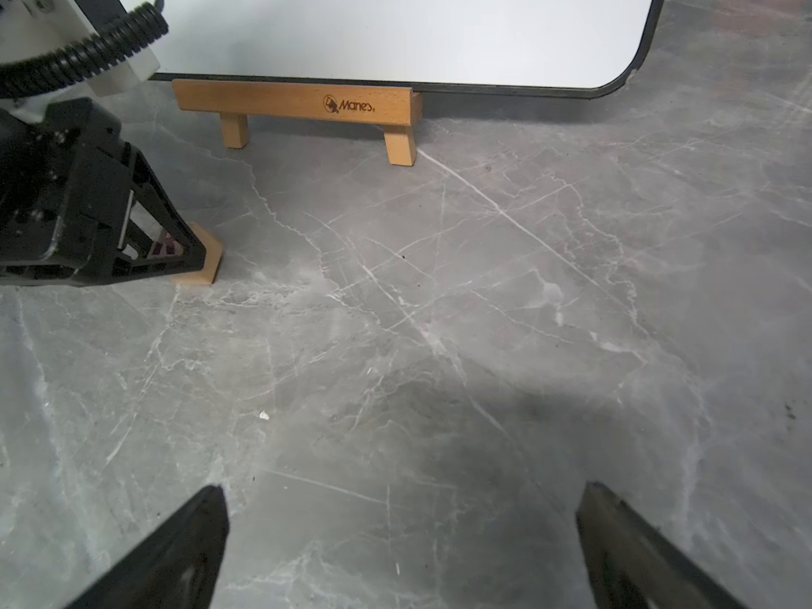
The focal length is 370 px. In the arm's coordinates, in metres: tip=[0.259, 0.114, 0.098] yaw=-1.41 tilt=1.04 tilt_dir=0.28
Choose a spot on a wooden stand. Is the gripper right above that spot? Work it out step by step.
Wooden stand: at (298, 105)
Where the gripper would land: (430, 524)
Offset right in the picture: about -0.074 m
Offset up in the picture: about 0.230 m
Picture right, in the arm's axes = (cos(yaw), sin(yaw)) = (cos(-1.41), sin(-1.41)) = (0.160, -0.987)
Picture up, in the arm's axes = (-sin(yaw), cos(yaw)) = (0.987, 0.160)
Move = offset right * picture right + offset up * picture up = -0.074 * (0.160, -0.987) + 0.230 * (0.987, 0.160) = (0.215, 0.110) m
Target = tip + move = (0.259, 0.114) + (0.215, 0.110) = (0.474, 0.224) m
Length of the move = sqrt(0.215^2 + 0.110^2) = 0.242 m
Lined up (within 0.02 m)? 0.242 >= 0.02, so no
